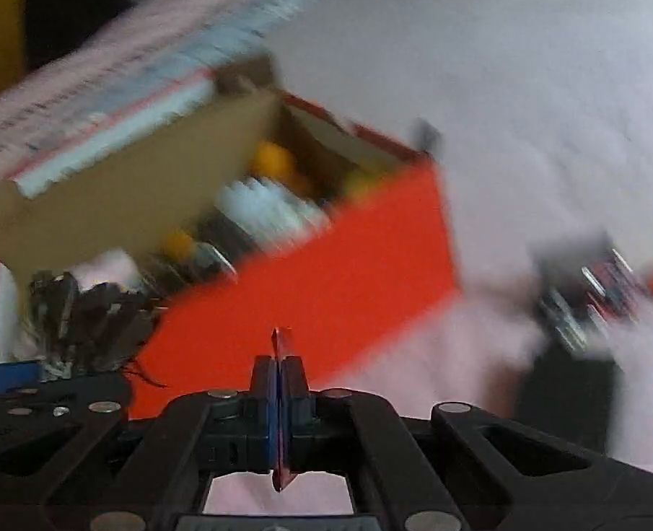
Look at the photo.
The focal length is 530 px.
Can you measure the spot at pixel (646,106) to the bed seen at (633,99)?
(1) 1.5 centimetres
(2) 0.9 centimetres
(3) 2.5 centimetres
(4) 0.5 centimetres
3
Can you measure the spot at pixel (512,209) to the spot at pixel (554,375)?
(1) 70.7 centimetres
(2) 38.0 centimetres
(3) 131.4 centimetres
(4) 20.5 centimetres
4
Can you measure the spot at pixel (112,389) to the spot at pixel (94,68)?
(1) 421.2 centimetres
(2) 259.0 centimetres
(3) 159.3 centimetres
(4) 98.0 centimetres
4
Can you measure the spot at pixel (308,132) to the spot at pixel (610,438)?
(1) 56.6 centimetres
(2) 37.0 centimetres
2
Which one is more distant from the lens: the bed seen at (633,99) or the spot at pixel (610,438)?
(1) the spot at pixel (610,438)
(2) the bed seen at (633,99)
2
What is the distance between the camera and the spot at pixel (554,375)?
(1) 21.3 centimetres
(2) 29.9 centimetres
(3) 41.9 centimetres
2
